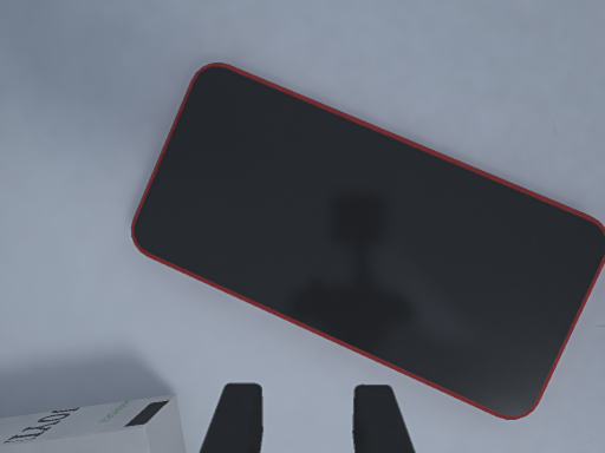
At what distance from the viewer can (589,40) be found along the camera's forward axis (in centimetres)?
19.6

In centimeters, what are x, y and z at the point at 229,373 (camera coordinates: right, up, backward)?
(-2.8, -5.6, -21.0)

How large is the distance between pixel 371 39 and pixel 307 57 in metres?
0.024

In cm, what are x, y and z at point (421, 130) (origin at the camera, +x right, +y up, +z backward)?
(4.4, 3.5, -20.2)

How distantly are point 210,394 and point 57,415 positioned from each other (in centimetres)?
5.8

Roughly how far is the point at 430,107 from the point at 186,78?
9.3cm

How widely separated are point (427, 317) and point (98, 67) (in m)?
0.157

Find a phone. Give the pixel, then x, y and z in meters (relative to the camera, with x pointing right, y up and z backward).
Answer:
(370, 240), at (0.024, -0.005, -0.196)

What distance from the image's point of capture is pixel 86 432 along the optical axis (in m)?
0.182

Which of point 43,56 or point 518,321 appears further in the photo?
point 43,56

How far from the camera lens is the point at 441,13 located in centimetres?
20.1

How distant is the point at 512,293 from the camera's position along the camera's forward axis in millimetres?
192

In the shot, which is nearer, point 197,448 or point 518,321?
point 518,321

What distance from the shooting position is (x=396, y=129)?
0.666 ft

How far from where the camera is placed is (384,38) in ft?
0.666

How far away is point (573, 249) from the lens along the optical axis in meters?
0.189

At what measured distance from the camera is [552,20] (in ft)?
0.647
